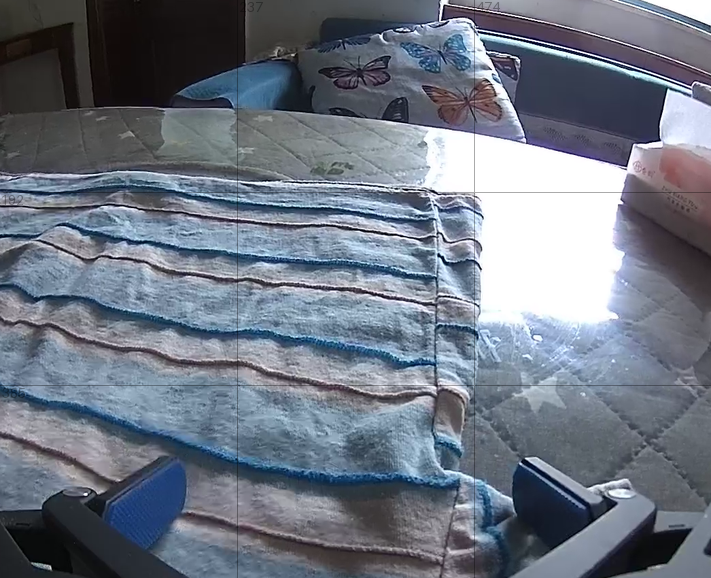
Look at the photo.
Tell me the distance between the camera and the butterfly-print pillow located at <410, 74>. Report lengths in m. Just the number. 1.429
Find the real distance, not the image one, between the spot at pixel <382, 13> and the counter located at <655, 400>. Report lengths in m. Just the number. 1.902
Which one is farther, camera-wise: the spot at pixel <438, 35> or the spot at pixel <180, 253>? spot at pixel <438, 35>
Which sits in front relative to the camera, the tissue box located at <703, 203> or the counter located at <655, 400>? counter
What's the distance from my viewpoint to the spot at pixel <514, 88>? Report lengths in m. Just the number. 1.581
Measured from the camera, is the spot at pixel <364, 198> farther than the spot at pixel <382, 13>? no
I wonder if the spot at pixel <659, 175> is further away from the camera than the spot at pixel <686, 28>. no
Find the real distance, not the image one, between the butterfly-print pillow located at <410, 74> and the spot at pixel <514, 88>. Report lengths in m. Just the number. 0.405
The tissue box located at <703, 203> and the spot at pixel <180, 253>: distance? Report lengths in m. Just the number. 0.377
